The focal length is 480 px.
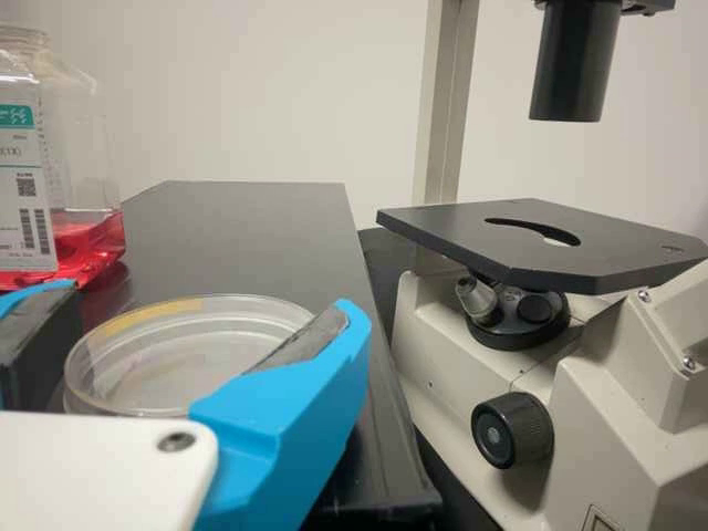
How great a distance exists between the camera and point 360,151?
3.642 ft

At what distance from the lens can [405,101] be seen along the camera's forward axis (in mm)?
1081

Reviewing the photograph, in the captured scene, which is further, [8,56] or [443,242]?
[443,242]

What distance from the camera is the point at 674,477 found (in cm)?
24.1

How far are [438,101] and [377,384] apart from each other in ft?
1.040

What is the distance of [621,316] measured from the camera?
11.03 inches

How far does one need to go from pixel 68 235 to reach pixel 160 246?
0.099 meters

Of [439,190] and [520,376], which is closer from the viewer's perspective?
[520,376]

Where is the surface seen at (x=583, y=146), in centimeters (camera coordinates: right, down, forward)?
(50.6, -26.1, 107.7)

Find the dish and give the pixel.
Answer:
[166,355]

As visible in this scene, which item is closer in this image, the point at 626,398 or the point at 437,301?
the point at 626,398

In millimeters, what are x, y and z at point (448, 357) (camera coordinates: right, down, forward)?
(75, 75, 388)

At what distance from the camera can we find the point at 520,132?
1.088 m

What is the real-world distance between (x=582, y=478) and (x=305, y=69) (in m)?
0.973

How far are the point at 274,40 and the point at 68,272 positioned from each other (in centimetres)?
88.4

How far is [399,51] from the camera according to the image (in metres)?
1.048

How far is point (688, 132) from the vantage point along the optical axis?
0.913m

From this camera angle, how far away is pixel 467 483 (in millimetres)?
347
